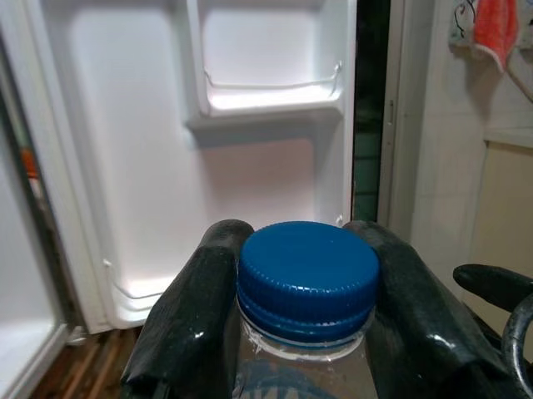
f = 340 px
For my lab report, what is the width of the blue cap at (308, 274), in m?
0.027
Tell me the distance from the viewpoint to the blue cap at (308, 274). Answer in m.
0.063
